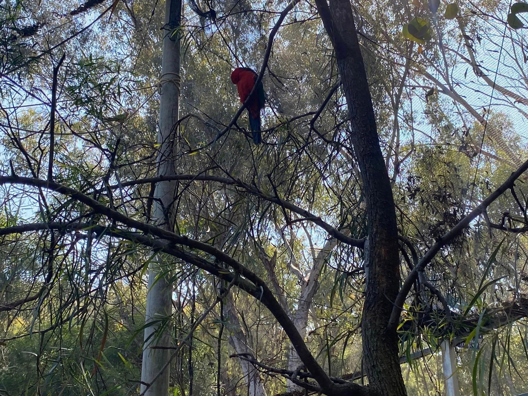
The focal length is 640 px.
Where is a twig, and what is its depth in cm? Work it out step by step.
Position in the image: (52, 118)
Opposite edges: (48, 180), (64, 52)
Size in the image = √((64 − 48)² + (180 − 52)²) = 129 px
Physical size ≈ 47.9 cm
Depth = focal length × physical size / size in the image = 640 × 47.9 / 129 = 237.6 cm
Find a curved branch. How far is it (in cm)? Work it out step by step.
Position in the image: (256, 193)
Opposite edges: (100, 189), (364, 239)
Size in the image = √((364 − 100)² + (239 − 189)²) = 269 px
Physical size ≈ 114.8 cm
Depth = focal length × physical size / size in the image = 640 × 114.8 / 269 = 273.1 cm
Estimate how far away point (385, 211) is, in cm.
262.9
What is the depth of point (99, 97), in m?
3.064
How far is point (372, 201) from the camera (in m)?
2.654
